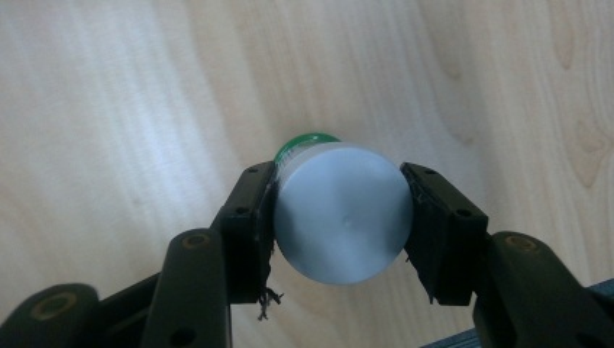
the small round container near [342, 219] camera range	8.6 cm.
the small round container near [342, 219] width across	3.9 cm.
